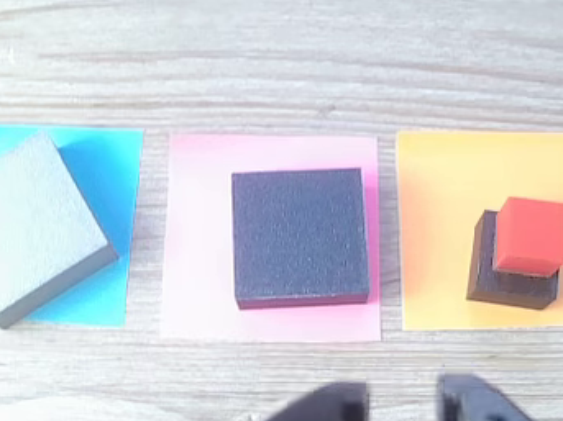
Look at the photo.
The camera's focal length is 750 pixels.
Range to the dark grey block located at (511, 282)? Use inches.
Depth: 13.5 in.

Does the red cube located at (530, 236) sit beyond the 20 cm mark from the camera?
yes

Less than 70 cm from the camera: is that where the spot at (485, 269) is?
yes

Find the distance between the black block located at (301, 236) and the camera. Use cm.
36.1 cm or so.

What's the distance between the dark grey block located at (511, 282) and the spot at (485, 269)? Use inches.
That's roughly 0.6 in.

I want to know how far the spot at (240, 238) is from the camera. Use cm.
Close to 36.4 cm.

